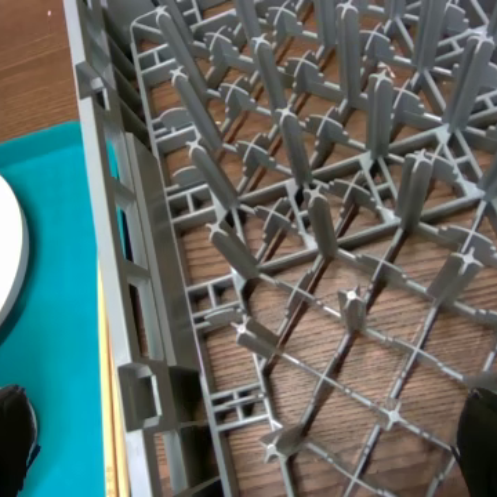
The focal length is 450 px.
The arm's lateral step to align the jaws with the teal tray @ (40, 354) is 6.0in to the left.
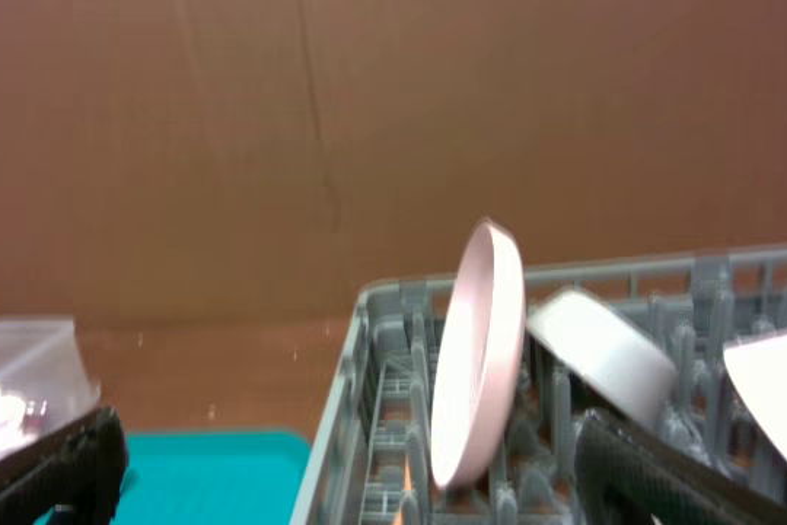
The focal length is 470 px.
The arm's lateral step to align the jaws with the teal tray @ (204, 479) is 5.2in to the left.
